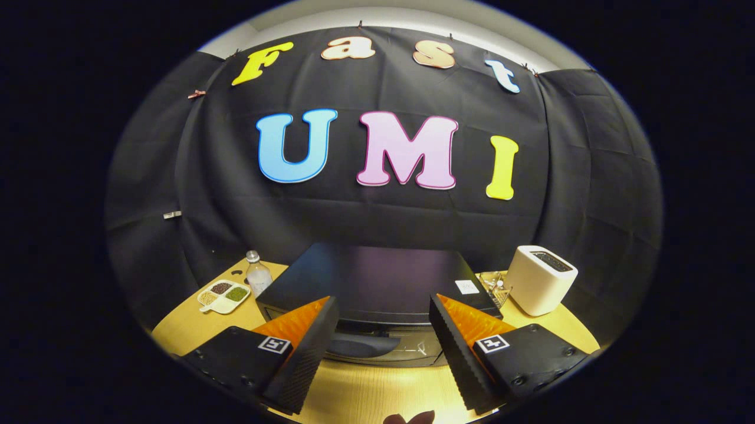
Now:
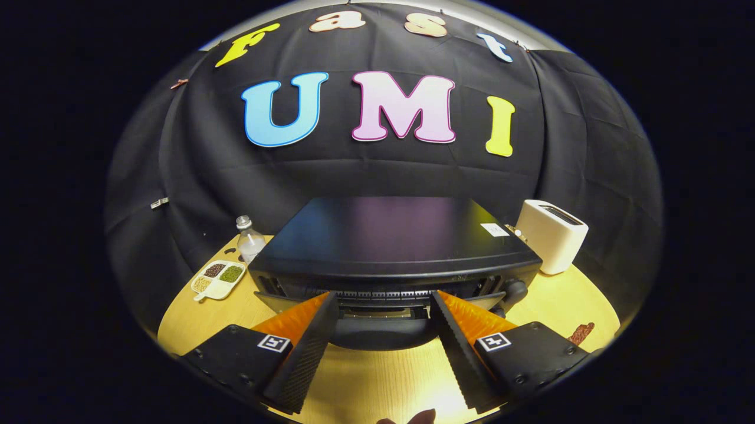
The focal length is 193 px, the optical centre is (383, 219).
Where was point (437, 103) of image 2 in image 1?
[440, 147]
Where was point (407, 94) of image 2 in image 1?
[410, 137]
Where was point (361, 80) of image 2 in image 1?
[367, 121]
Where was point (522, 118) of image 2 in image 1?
[526, 156]
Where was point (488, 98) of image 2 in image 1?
[492, 137]
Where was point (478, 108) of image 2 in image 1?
[481, 149]
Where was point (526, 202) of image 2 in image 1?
[519, 249]
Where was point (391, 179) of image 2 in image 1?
[391, 222]
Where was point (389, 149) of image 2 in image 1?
[391, 194]
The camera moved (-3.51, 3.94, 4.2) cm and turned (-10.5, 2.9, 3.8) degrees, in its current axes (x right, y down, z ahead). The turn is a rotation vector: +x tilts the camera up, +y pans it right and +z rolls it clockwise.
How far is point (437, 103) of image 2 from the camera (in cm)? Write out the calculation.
In image 1: (440, 147)
Lens distortion: too large to triangulate
Estimated depth: about 51.3 cm
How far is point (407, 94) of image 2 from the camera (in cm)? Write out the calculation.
In image 1: (410, 137)
Lens distortion: too large to triangulate
Estimated depth: about 49.2 cm
